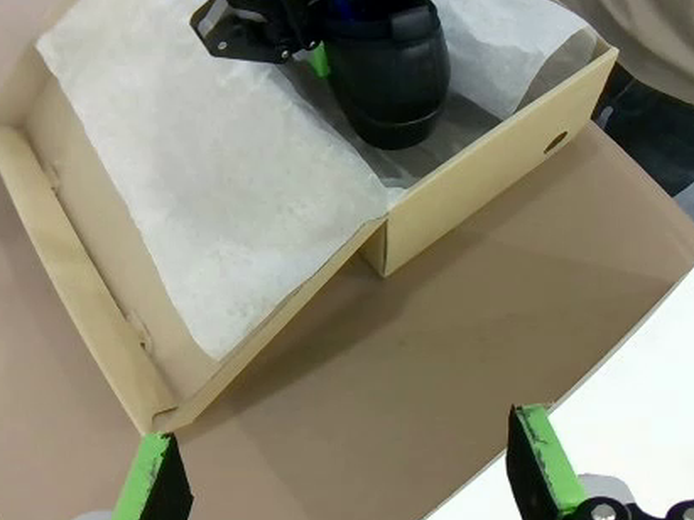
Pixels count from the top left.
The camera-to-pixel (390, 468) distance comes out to 40.1 centimeters.
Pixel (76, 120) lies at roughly 48.8 centimeters from the camera.
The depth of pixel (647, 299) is 43.9 centimeters.
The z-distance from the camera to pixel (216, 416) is 41.9 centimeters.
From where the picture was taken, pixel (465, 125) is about 43.3 centimeters away.
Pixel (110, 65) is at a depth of 45.1 centimeters.
